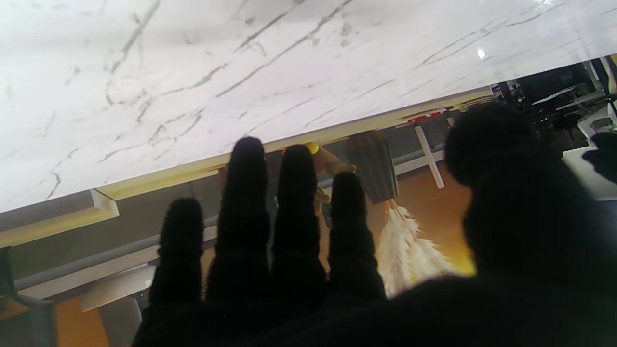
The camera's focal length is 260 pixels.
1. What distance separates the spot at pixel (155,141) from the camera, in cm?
25
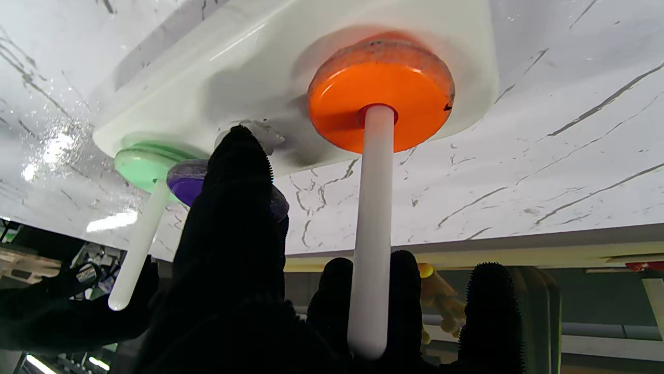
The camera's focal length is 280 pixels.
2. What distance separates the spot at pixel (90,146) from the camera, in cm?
25
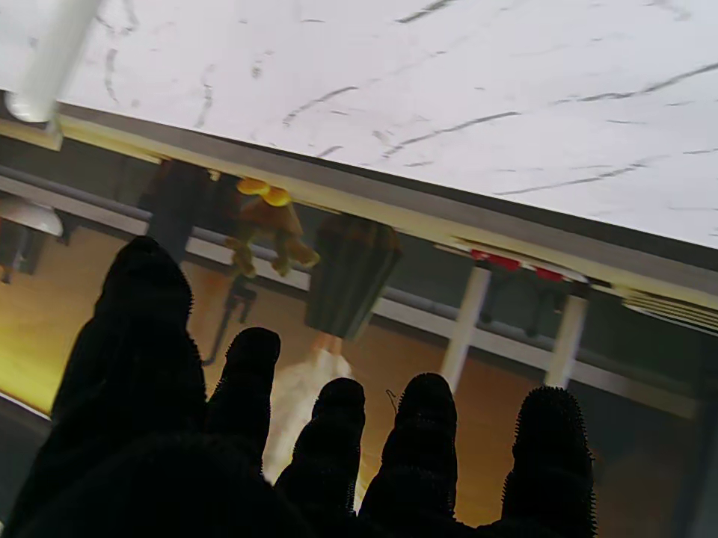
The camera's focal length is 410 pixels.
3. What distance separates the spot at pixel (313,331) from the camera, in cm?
63
